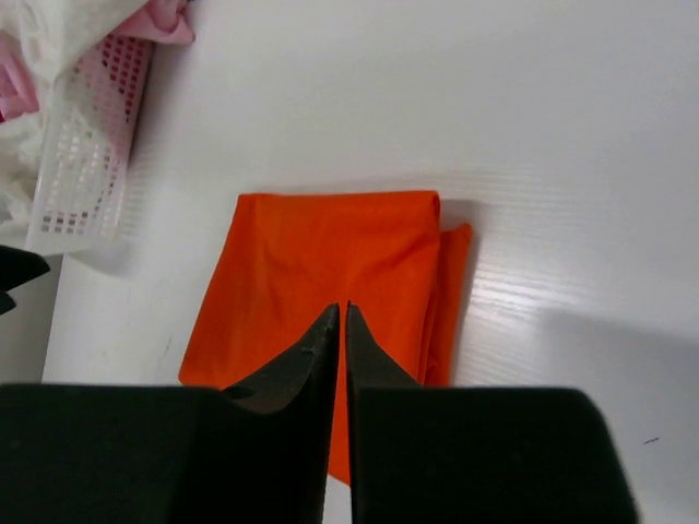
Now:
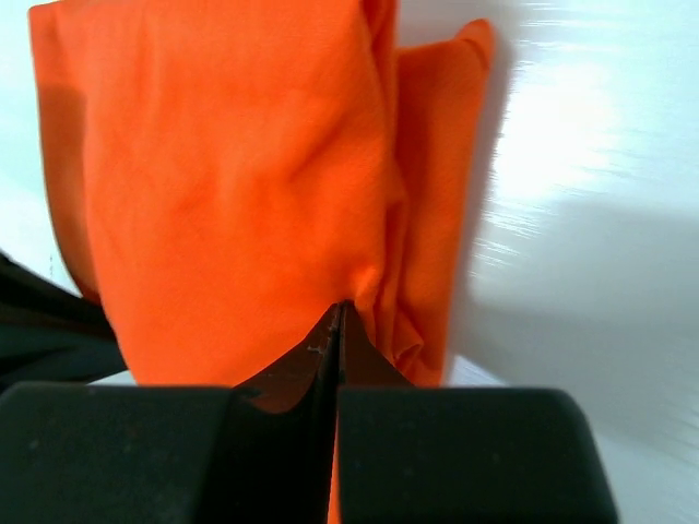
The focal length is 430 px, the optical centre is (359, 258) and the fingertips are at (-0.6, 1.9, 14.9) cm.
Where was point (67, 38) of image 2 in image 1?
[259, 209]
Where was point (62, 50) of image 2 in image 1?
[254, 215]
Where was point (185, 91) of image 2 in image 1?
[337, 233]
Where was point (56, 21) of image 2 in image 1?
[255, 202]
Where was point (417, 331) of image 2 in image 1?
[436, 360]
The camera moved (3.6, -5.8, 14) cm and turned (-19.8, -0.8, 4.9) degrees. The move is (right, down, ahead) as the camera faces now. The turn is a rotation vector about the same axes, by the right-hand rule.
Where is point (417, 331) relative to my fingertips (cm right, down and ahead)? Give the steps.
Match in image 1: (436, 360)
Lens distortion: small
Corrected for the turn = (436, 360) rotated by (19.8, 0.8, -4.9) degrees = (443, 202)
Parallax in y = 202 - 331 = -129 px
Pixels from centre = 202 - 258 = -56 px
Depth = (focal length × move down - pixels from centre × move ahead) / parallax = (430 × (-5.8) - (-56) × 14) / (-129) = (-2494 - (-784)) / (-129) = -1710 / (-129) = 13.3 cm
Right of the camera = (x - centre x) × depth / focal length = (417 - 359) × 13.3 / 430 = 1.8 cm
Down from the camera = (y - centre y) × depth / focal length = (331 - 258) × 13.3 / 430 = 2.3 cm
Offset = (right, down, depth) - fingertips = (1.8, 2.3, 13.3) - (-0.6, 1.9, 14.9) = (2.4, 0.4, -1.6) cm
Would closing now pinch that exact spot? maybe
